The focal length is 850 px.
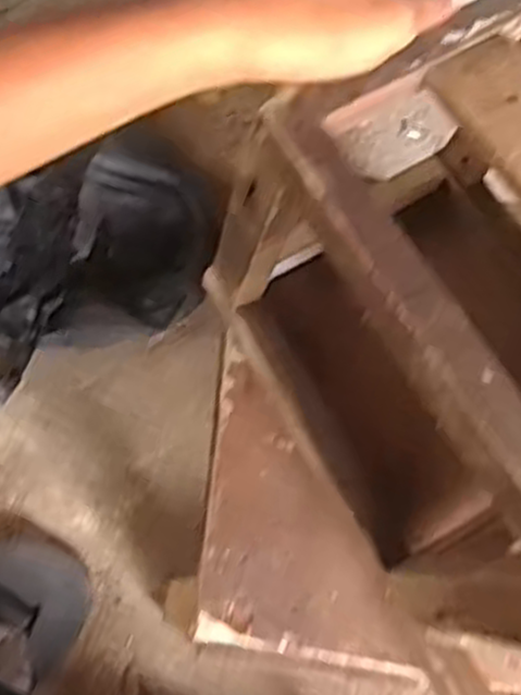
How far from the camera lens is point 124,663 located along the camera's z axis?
0.77 meters

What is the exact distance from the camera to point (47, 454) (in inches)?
30.34

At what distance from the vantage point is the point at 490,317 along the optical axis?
0.67 metres

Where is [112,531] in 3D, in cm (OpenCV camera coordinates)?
(-13.0, 15.2, 76.6)

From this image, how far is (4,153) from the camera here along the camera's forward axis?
0.27 metres

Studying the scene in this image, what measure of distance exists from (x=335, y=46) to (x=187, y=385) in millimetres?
517

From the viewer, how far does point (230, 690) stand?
0.78 m

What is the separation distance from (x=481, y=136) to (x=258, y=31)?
0.443 ft

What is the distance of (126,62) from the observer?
0.27m

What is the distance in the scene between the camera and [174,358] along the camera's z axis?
2.633 feet

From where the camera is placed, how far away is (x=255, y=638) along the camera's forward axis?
1.841 ft

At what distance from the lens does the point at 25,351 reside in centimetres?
73.2

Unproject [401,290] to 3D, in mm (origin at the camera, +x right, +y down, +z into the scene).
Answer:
(55, -25, 356)

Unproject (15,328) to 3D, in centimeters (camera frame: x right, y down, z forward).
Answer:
(-21.4, -1.6, 73.4)
